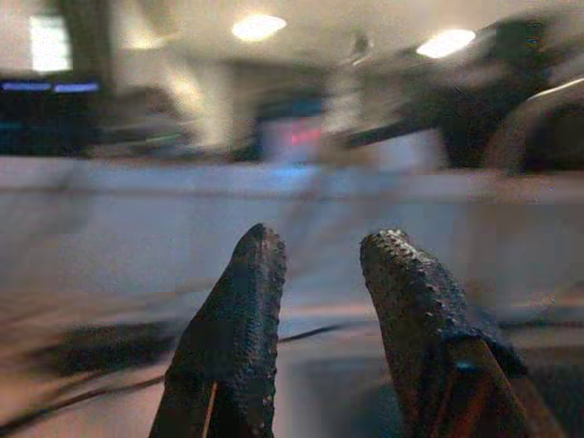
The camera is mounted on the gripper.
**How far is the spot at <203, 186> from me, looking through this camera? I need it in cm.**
43.8 cm.

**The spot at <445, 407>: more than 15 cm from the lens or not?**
No.

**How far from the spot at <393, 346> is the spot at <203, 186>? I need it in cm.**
39.0 cm.

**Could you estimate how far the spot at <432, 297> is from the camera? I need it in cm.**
6.8 cm.

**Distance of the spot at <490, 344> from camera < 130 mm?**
Yes.

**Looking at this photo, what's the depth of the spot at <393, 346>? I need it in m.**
0.076 m.

